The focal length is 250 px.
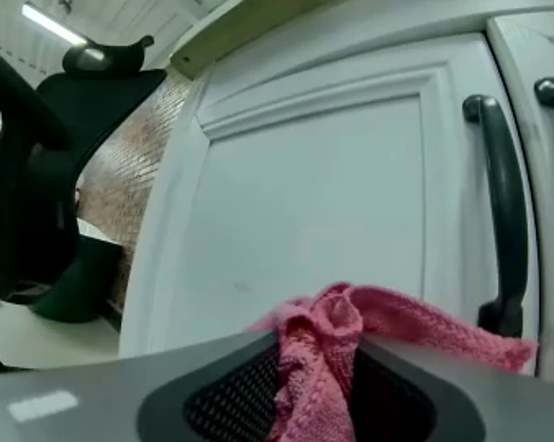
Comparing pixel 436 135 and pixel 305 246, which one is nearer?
pixel 436 135

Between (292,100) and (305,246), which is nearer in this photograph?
(305,246)

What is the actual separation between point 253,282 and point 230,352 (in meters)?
0.072

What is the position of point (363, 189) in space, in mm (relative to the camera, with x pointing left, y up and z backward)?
(-44, 17, -122)

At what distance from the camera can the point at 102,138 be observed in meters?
0.543

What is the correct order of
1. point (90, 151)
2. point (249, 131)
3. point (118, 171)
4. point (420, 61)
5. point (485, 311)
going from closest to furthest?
point (485, 311), point (420, 61), point (249, 131), point (90, 151), point (118, 171)

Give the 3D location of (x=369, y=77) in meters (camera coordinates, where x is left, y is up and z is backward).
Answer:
(-0.057, 0.092, -0.137)

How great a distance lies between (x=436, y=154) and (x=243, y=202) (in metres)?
0.129

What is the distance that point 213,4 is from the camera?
6.576ft

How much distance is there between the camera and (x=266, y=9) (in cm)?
21.3

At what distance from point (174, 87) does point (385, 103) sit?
7.806 feet

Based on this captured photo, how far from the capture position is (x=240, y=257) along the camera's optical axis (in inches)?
6.53

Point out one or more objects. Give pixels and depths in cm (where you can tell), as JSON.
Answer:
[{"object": "cloth", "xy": [320, 410]}, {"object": "door", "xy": [313, 189], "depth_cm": 14.3}]

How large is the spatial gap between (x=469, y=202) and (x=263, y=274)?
11.7cm

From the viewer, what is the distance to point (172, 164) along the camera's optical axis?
0.884 ft

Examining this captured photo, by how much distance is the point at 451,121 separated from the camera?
0.098 meters

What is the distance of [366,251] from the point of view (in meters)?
0.113

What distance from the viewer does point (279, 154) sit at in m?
0.171
